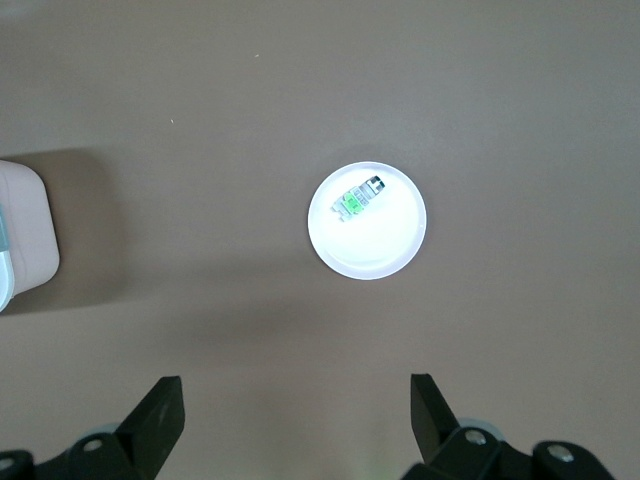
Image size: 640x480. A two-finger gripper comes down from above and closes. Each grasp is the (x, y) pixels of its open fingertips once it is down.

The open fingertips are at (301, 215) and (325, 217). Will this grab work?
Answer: Yes

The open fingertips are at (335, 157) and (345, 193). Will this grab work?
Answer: No

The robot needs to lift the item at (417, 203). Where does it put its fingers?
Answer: [[399, 227], [437, 231]]

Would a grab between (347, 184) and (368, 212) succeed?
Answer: Yes

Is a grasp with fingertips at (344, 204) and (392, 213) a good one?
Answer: No

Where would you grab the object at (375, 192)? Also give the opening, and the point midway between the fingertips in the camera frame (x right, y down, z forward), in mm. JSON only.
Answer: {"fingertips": [[348, 183], [370, 210]], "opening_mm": 56, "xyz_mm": [58, -71, 610]}

